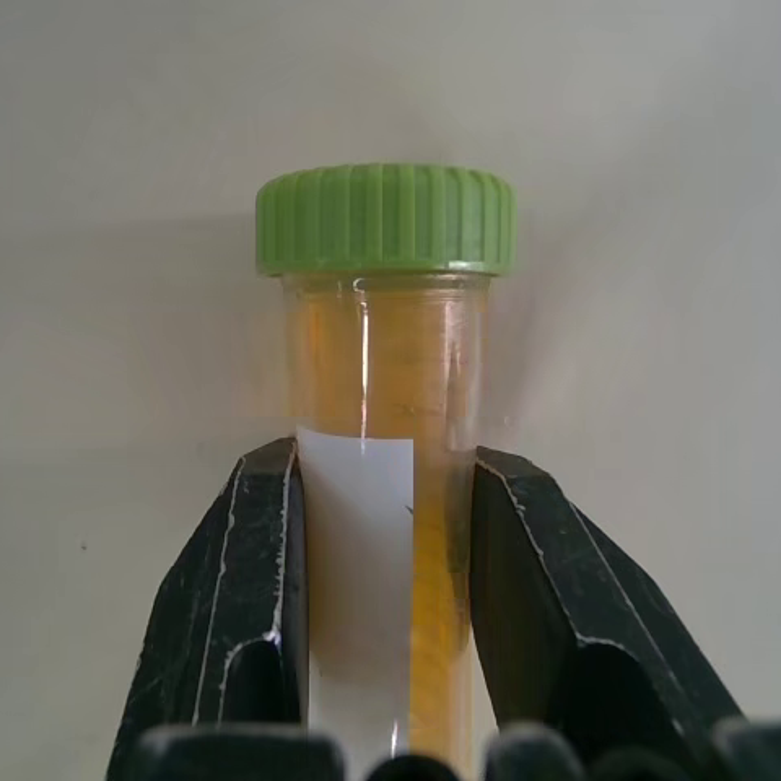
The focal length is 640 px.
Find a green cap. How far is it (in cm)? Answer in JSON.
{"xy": [379, 215], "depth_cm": 7.4}
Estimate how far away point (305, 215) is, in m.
0.08
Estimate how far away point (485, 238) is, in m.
0.08
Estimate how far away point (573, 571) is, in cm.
6.5
